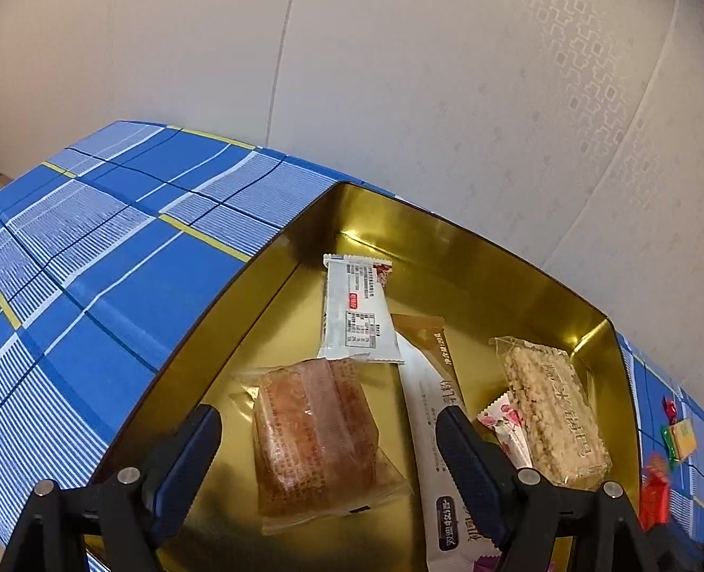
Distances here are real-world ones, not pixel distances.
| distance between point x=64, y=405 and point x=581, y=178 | 49.3 cm |
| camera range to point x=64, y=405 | 12.2 cm |
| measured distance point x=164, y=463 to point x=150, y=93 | 57.0 cm |
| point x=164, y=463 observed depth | 6.4 cm |
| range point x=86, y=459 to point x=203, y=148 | 36.7 cm |
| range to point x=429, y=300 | 25.5 cm |
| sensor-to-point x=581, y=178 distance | 28.4 cm |
